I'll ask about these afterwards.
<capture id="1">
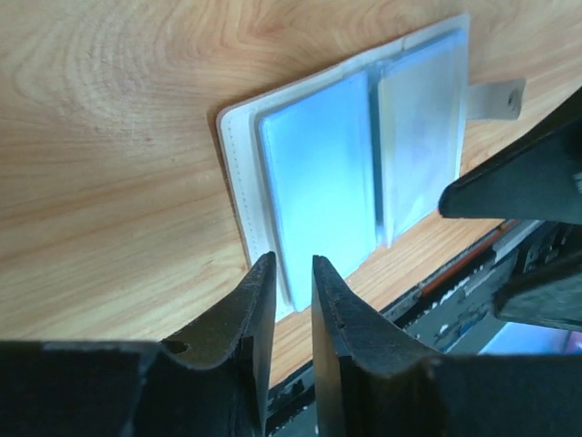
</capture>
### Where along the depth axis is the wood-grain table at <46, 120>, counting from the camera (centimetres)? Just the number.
11.6

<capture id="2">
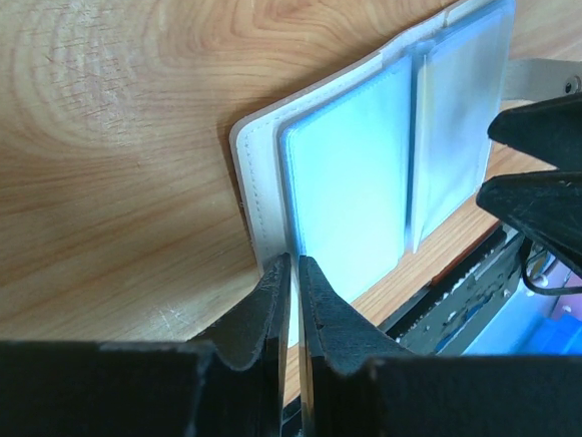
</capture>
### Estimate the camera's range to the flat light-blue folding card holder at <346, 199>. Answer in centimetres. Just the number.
15.4

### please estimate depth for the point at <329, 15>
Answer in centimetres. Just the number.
12.3

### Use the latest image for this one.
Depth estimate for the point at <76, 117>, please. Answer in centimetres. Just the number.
8.8

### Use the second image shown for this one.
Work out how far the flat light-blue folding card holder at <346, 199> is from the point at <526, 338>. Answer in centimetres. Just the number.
67.9

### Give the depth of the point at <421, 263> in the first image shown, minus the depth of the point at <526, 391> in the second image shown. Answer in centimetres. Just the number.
25.7

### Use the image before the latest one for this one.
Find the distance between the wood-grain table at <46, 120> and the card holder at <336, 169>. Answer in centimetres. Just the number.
11.1

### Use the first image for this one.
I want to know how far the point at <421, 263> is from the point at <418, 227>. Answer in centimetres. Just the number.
3.2

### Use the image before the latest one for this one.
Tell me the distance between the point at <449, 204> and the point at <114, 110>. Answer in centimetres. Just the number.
12.5

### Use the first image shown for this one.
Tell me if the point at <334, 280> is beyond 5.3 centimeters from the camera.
yes

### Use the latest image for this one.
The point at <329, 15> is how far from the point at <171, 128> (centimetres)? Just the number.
5.7

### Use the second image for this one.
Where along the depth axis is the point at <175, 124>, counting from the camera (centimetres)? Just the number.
10.4

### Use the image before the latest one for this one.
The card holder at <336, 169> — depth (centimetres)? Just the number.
18.7

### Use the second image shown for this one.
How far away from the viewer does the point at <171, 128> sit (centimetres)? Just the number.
10.4

